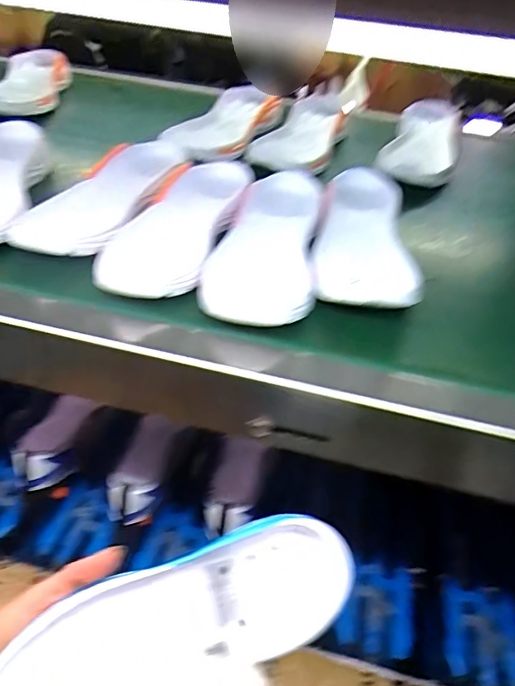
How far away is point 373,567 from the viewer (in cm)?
70.0

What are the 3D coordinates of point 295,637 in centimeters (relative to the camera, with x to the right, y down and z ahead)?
(2.3, 18.1, 30.2)

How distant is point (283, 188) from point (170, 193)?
0.412 feet

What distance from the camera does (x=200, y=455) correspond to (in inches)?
29.91

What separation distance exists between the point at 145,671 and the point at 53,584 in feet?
0.25

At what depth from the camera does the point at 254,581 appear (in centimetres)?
33.4

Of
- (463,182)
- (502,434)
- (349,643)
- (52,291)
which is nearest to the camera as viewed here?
(502,434)

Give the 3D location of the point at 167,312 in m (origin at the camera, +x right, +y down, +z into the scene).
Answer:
(-0.081, -0.027, 0.443)

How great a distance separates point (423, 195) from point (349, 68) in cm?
93.4

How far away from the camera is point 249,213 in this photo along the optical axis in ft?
1.69

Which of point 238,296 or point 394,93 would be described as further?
point 394,93

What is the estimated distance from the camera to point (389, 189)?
57.1 cm

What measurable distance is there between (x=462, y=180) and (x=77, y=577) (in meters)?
0.67

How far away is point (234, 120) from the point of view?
29.88 inches

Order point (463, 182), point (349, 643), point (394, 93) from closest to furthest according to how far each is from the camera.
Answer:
point (349, 643)
point (463, 182)
point (394, 93)

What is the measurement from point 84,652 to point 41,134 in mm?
600

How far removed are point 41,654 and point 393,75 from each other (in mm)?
1379

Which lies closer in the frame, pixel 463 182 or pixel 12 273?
pixel 12 273

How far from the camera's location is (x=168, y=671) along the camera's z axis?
297 millimetres

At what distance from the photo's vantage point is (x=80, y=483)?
76.4 centimetres

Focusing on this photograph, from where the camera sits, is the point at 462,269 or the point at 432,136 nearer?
the point at 462,269

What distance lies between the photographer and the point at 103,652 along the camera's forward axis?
0.966 ft

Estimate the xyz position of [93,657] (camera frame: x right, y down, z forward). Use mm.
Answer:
(-97, 186, 292)
